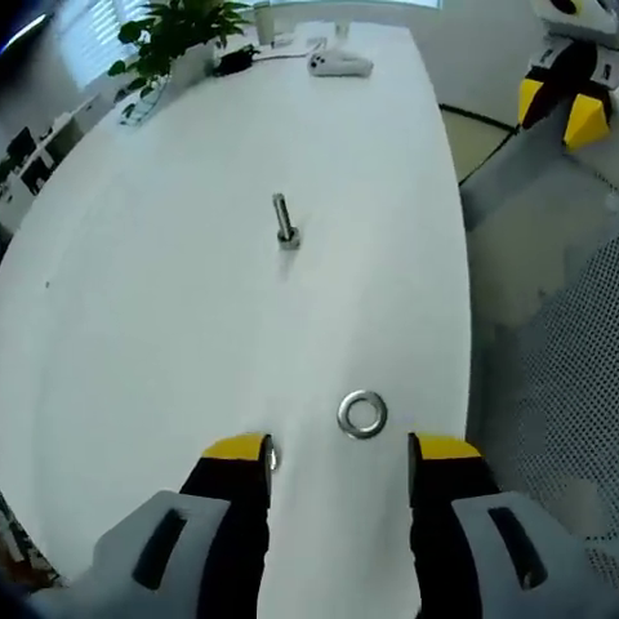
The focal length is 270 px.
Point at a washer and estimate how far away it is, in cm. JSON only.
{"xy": [360, 396], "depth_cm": 19.5}
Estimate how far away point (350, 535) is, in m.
0.156
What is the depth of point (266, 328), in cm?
21.8
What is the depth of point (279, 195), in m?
0.191
